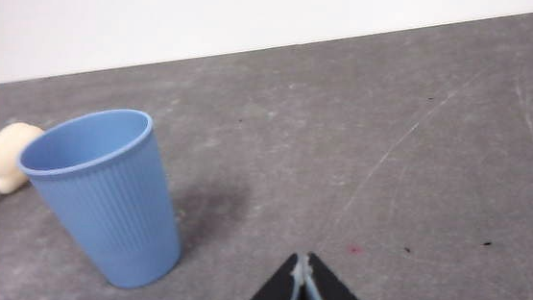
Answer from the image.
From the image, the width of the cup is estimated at 72 mm.
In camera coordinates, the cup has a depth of 246 mm.
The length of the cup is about 124 mm.
